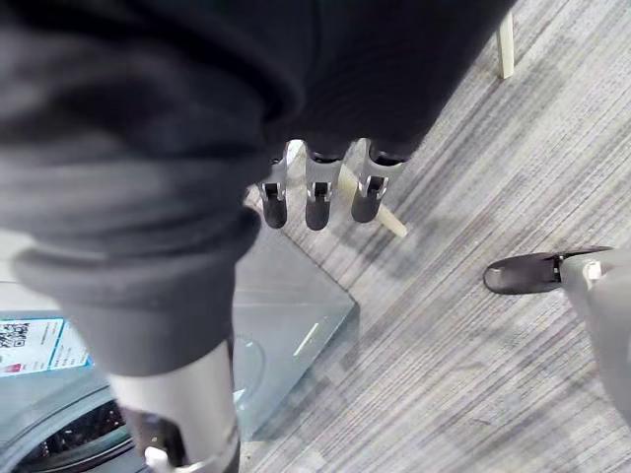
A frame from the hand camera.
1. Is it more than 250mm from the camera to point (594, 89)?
yep
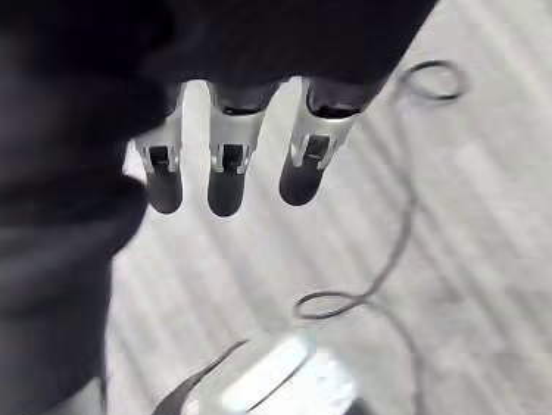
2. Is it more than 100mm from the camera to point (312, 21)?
nope
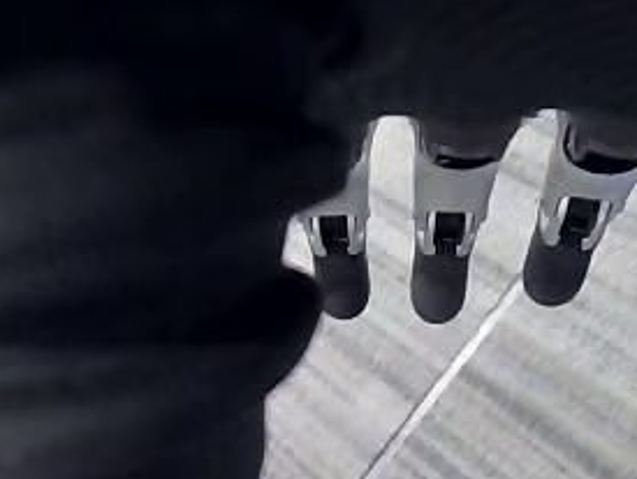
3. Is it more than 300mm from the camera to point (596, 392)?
yep
